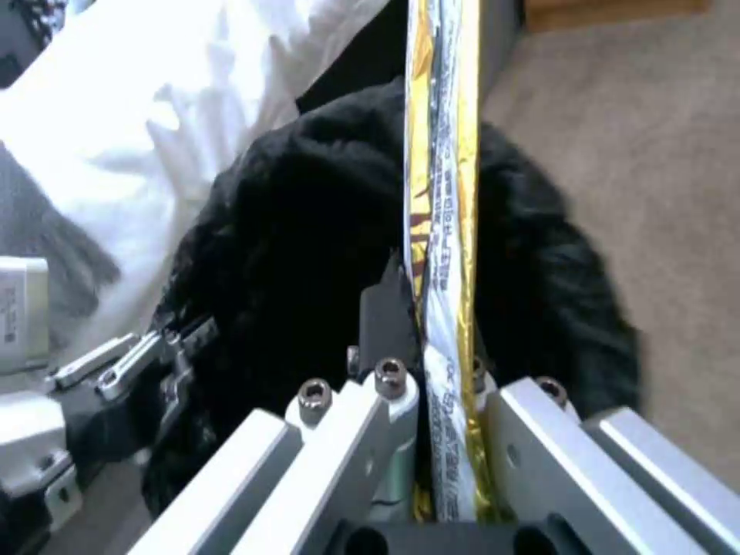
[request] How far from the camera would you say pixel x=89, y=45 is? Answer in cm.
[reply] 49.6
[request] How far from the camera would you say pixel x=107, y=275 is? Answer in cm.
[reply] 49.7
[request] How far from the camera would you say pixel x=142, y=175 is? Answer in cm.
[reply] 51.2
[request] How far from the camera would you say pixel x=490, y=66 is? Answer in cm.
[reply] 98.1
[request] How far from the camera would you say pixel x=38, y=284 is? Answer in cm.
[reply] 19.5
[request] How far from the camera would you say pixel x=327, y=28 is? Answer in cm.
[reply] 66.8
